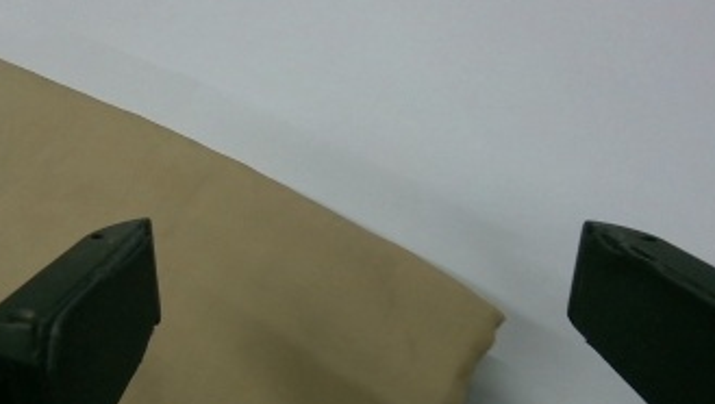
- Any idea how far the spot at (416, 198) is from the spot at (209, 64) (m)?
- 0.118 m
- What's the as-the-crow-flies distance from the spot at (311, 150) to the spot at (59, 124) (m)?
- 0.090 m
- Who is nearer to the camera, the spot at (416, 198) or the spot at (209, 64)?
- The spot at (416, 198) sits closer.
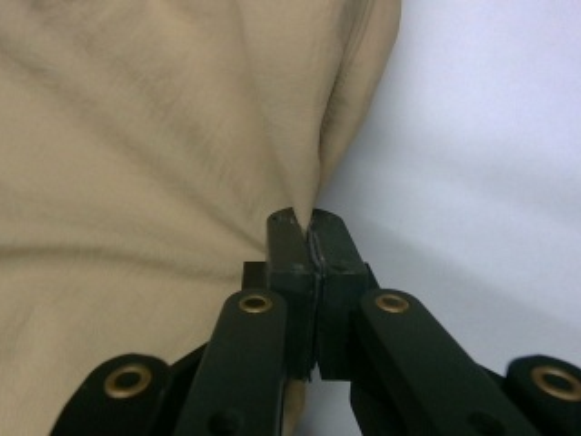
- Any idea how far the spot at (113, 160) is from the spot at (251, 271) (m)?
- 0.078 m
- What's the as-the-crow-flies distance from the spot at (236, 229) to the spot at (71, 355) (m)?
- 0.057 m
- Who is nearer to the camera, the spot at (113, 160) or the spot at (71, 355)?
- The spot at (71, 355) sits closer.
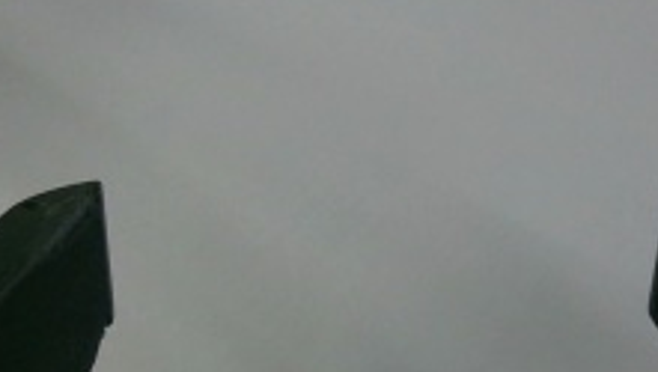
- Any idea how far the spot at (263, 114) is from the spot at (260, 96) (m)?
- 0.009 m
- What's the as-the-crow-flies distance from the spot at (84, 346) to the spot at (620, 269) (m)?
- 0.147 m
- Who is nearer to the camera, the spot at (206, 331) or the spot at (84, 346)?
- The spot at (84, 346) sits closer.
